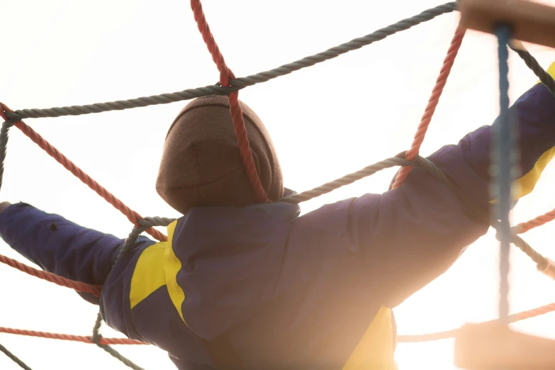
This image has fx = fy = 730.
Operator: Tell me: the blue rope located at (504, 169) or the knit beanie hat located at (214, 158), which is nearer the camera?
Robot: the blue rope
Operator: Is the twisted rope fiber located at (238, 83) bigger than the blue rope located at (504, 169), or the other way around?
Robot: the twisted rope fiber
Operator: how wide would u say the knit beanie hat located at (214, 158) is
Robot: about 17.8 cm
